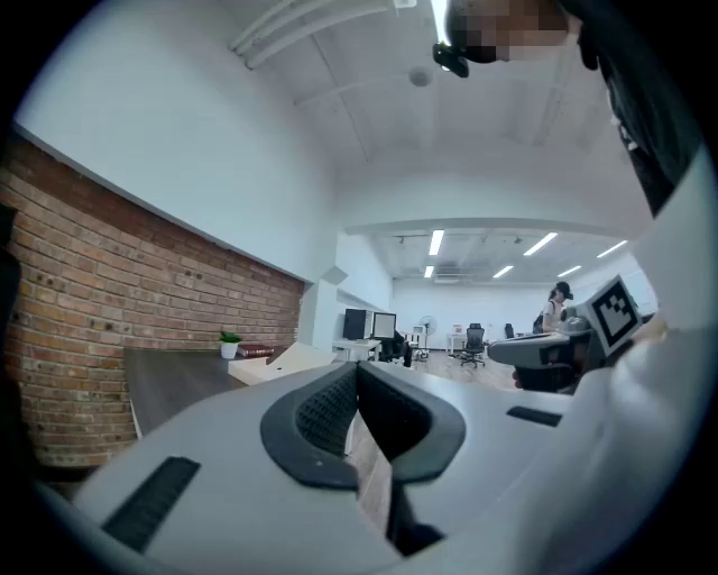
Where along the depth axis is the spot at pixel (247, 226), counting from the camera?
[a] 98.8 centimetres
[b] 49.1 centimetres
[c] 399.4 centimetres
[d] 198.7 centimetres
a
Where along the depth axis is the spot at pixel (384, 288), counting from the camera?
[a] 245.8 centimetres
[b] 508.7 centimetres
b
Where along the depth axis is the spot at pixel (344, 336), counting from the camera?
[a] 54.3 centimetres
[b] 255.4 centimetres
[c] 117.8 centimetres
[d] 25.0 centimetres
b
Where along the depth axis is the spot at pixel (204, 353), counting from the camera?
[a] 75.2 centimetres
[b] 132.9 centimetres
a
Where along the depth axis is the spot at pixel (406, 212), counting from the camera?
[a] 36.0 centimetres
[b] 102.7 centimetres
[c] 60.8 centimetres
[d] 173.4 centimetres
d
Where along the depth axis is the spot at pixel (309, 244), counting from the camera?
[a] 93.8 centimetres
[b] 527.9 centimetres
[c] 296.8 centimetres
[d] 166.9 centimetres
d
